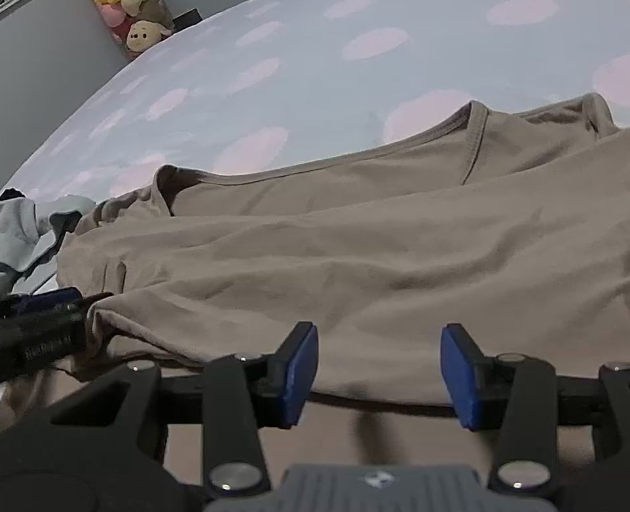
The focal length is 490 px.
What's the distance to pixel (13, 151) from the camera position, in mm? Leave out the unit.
1551
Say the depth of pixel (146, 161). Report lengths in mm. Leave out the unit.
501
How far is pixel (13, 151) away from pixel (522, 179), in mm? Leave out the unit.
1847
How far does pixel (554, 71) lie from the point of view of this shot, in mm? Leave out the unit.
298
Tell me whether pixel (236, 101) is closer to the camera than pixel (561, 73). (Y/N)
N.
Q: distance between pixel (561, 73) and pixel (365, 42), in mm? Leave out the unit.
241
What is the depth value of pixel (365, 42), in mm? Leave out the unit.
478
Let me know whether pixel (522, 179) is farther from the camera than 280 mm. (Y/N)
N.
